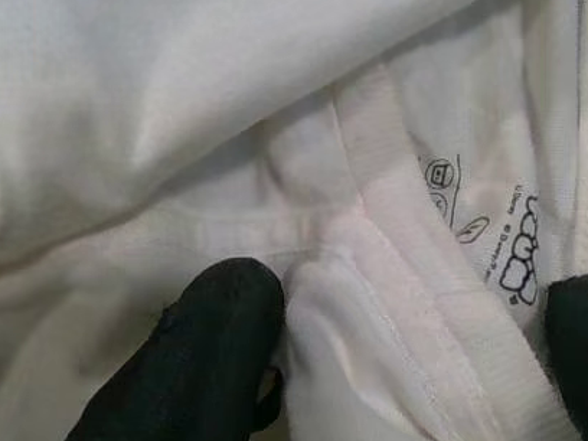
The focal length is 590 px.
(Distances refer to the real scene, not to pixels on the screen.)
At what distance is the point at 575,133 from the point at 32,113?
9.3 centimetres

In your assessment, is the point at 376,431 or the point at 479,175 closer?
the point at 376,431

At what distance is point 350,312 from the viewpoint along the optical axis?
0.091 meters

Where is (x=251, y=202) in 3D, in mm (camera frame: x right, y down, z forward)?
(-7, -3, 108)

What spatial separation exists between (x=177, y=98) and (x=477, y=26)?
6.1 cm

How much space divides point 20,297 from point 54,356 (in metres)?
0.011

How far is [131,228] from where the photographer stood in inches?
4.02

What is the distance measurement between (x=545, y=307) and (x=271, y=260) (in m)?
0.048

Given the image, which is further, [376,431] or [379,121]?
[379,121]

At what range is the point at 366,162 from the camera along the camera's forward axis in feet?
0.346

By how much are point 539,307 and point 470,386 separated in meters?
0.024

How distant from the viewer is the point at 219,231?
0.106 meters

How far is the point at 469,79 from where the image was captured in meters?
0.112

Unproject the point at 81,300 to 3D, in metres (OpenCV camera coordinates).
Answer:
(-0.035, 0.013, 0.100)

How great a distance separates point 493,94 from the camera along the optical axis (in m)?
0.112

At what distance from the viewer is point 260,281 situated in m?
0.089

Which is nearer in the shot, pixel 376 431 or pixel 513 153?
pixel 376 431

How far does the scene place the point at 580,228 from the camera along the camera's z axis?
102mm

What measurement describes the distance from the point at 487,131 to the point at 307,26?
4.0 centimetres

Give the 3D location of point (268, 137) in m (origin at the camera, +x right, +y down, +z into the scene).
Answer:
(-0.004, -0.015, 0.107)

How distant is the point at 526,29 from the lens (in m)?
0.115
